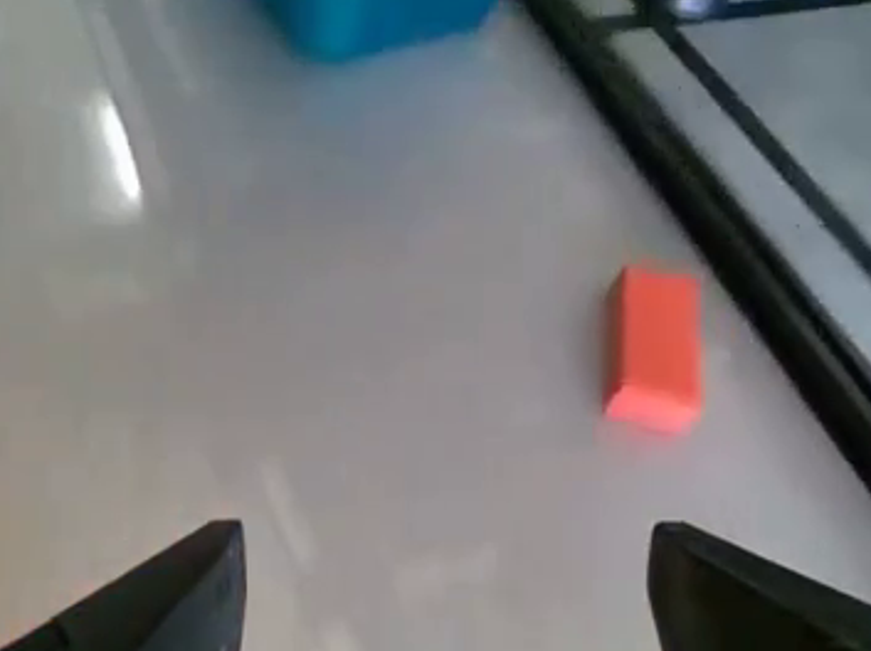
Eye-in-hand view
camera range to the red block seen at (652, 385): 27.9 centimetres
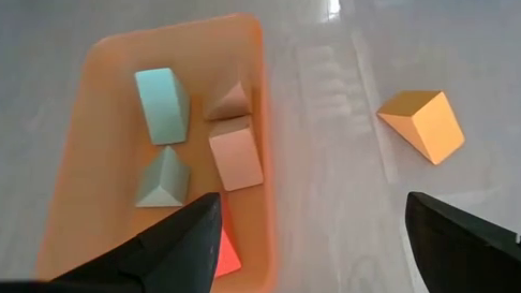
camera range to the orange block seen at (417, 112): 22.7 centimetres
